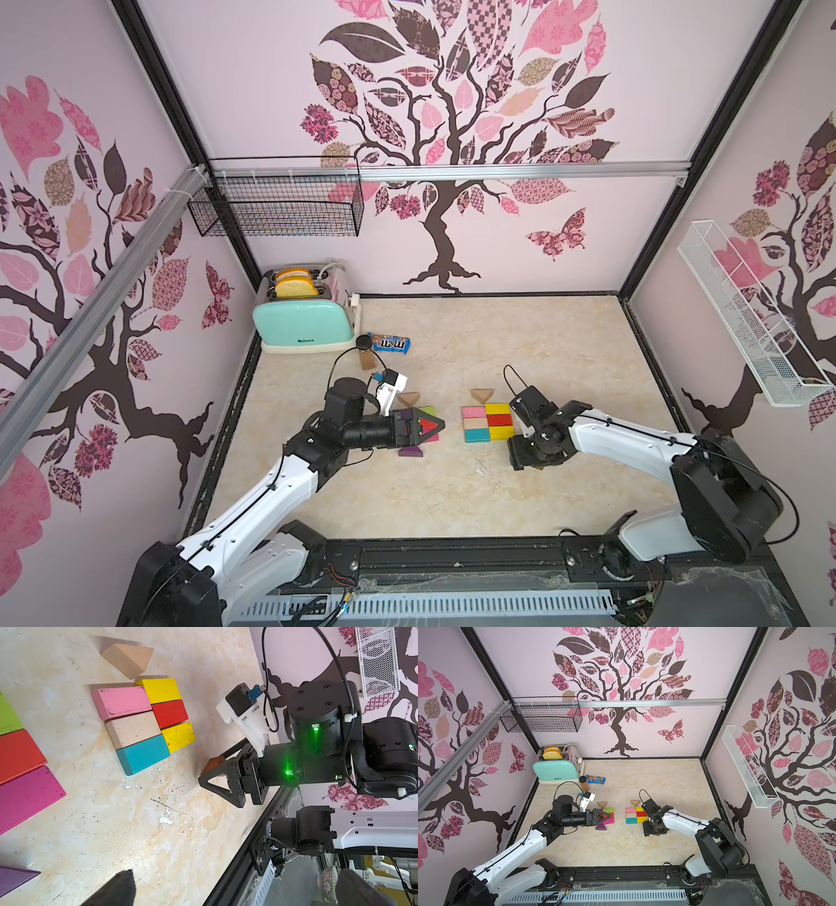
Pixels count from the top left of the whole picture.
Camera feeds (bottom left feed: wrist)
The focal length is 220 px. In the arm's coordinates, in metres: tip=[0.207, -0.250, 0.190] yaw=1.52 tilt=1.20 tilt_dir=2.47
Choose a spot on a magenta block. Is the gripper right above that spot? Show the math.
Magenta block: pixel (2, 803)
Spot straight below the gripper: (63, 870)
Gap right in the image ~ -0.055 m
Gap up in the image ~ 0.043 m
Image right, in the arm's axes = (cos(yaw), sin(yaw)) = (cos(1.52), sin(1.52)) = (0.051, 0.999)
Image up, in the arm's axes = (-sin(yaw), cos(yaw)) = (-0.999, 0.051)
Move = gap right * image right + gap up * image up = -0.055 * (0.051, 0.999) + 0.043 * (-0.999, 0.051) = (-0.046, -0.053) m
Goal = tip + move = (0.207, -0.250) + (-0.046, -0.053) = (0.161, -0.303) m
Distance to move = sqrt((-0.046)**2 + (-0.053)**2) = 0.070 m
Lined up (within 0.02 m)? 0.070 >= 0.02, so no
